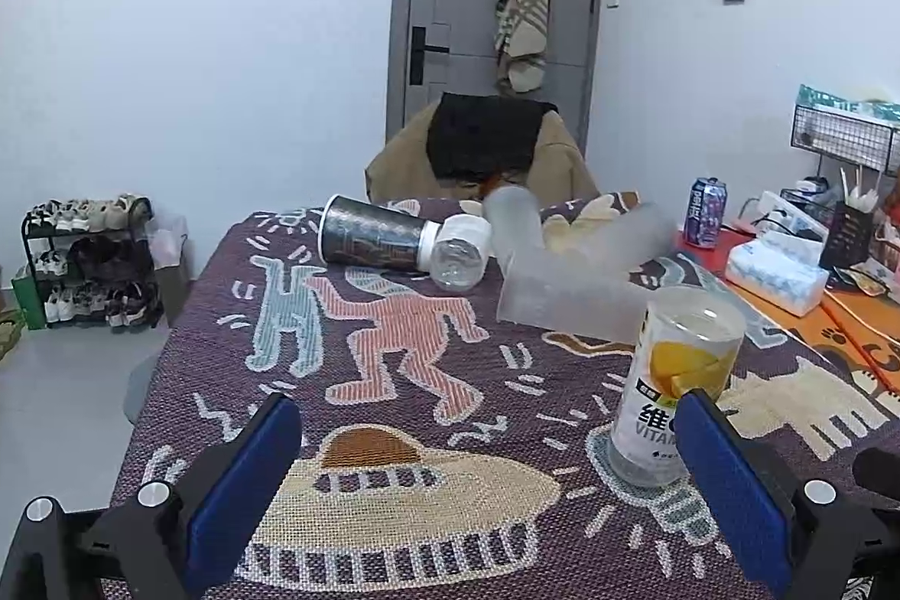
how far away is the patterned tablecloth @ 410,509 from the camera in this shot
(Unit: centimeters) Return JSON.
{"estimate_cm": 26.1}
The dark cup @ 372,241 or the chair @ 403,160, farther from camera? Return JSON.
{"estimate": "chair"}
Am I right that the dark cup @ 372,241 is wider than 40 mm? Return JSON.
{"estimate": true}
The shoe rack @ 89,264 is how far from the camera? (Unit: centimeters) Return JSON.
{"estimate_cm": 142.4}
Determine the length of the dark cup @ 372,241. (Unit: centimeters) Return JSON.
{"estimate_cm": 13.4}
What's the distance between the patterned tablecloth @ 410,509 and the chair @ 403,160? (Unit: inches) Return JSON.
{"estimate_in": 41.4}
